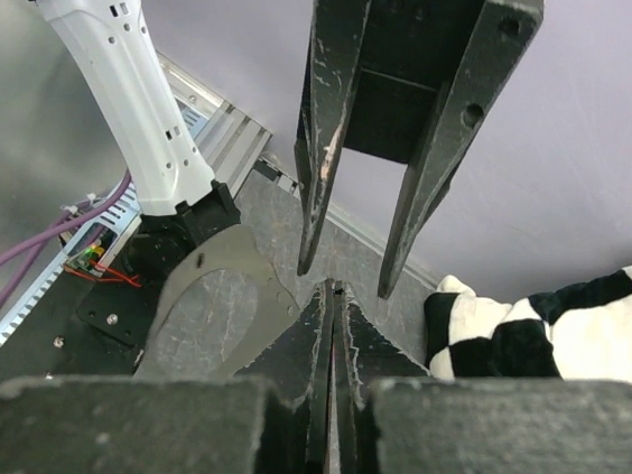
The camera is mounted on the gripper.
depth reading for the spot at pixel (x=111, y=269) - 53.0 cm
camera depth of the short gap away @ (x=351, y=260) - 75.1 cm
depth at the spot at pixel (x=577, y=30) - 54.6 cm
the spot at pixel (x=10, y=80) z-depth - 58.5 cm
which nearer the spot at pixel (x=163, y=98) or the spot at pixel (x=602, y=93) - the spot at pixel (x=163, y=98)
the spot at pixel (x=96, y=154) depth estimate - 60.0 cm
